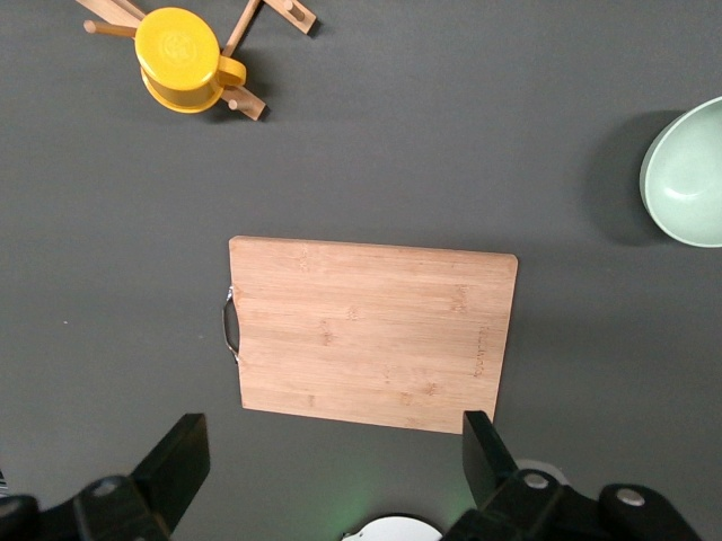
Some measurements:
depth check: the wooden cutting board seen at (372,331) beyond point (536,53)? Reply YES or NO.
YES
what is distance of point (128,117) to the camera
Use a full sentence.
Point (128,117) is at a depth of 49.6 centimeters.
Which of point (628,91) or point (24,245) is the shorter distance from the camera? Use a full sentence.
Out of point (628,91) and point (24,245), closest to the camera is point (628,91).
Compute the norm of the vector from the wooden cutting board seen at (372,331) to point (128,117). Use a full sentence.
Taking depth into account, the wooden cutting board seen at (372,331) and point (128,117) are 37.6 centimeters apart.
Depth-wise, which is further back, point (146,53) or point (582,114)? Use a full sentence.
Comparing how far point (146,53) and point (582,114) are from the camera, the farther is point (582,114).
